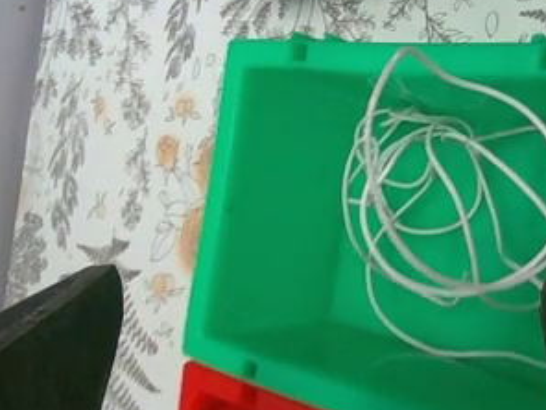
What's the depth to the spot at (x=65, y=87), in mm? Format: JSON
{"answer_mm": 473}
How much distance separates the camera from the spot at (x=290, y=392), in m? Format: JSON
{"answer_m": 0.242}
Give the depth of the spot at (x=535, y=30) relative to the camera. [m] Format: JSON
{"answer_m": 0.273}
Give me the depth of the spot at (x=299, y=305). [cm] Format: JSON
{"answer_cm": 30.7}
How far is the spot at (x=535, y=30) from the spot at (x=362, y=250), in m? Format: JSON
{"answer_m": 0.115}
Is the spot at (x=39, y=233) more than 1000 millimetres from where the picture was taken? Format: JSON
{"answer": false}
